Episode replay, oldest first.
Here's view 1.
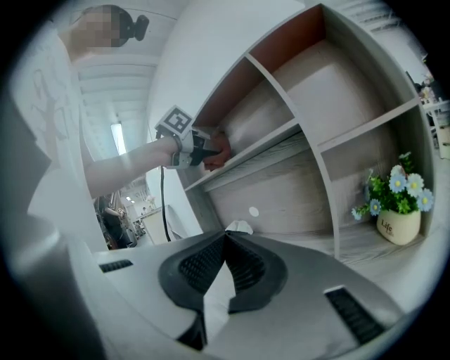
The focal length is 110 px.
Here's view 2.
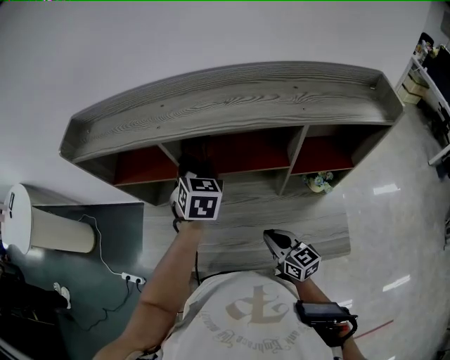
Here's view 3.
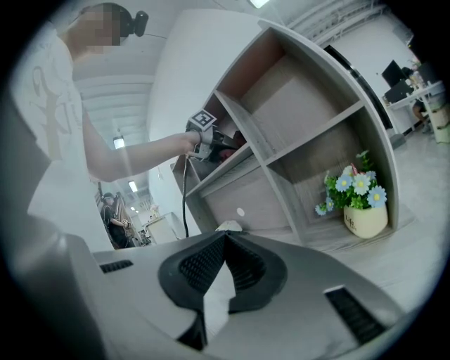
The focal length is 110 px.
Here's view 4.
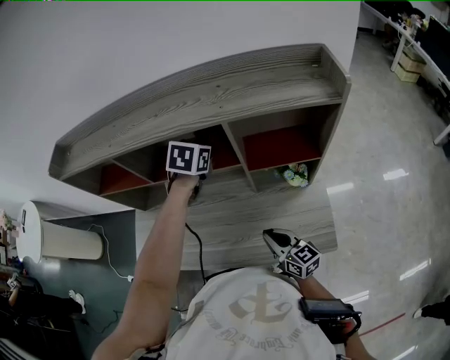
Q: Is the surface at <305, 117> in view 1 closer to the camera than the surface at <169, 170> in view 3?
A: Yes
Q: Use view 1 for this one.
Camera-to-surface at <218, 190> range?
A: 23.3 in
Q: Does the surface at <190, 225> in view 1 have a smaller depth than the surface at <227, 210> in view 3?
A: No
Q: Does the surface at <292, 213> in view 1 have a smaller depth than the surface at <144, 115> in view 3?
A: Yes
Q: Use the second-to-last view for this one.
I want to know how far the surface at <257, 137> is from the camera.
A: 11.9 in
